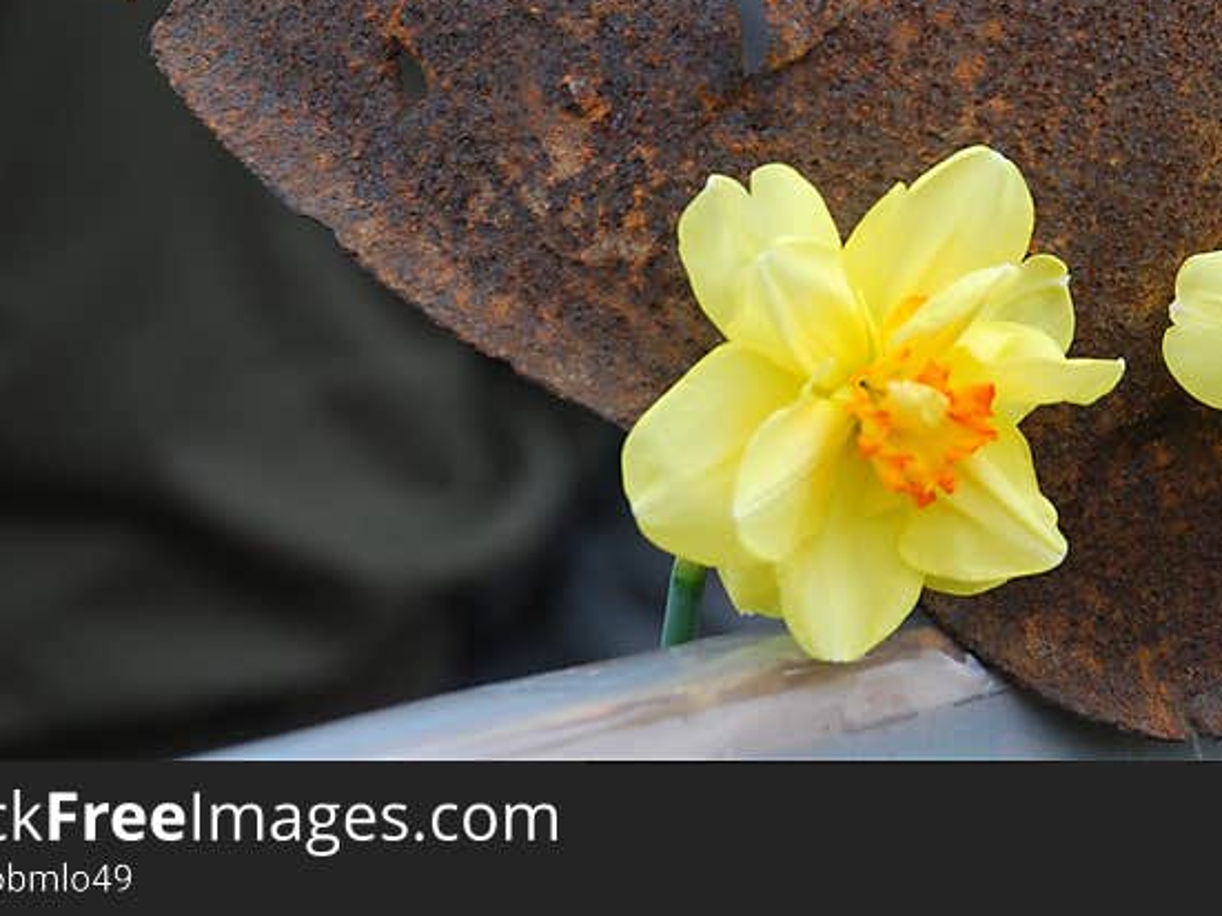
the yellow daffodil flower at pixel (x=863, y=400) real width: 8cm
